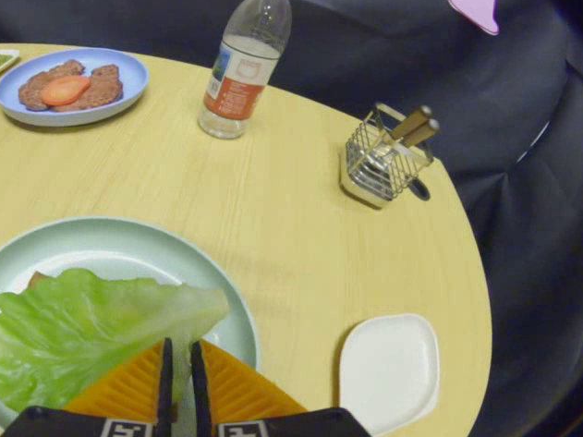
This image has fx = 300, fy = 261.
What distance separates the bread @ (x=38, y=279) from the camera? 0.138 metres.
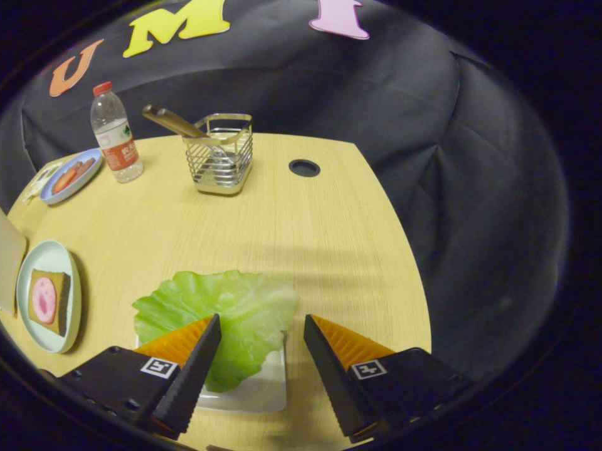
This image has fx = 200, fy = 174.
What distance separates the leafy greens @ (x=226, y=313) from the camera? 0.147 metres.
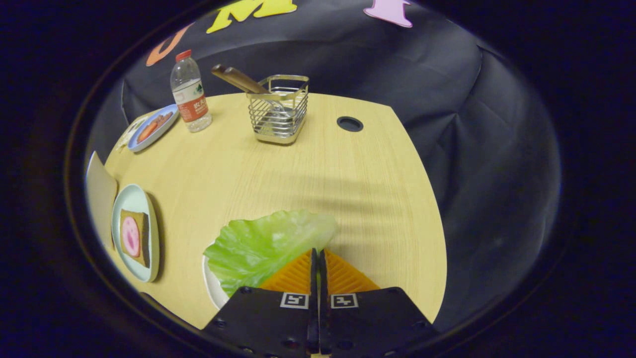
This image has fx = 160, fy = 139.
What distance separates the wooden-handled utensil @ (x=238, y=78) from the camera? 0.116 metres.
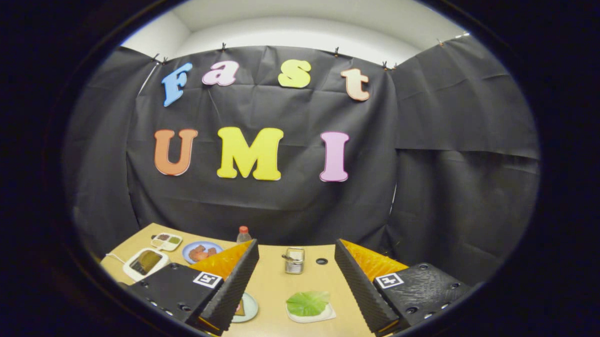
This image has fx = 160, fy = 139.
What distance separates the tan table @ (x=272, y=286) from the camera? 0.416 metres.
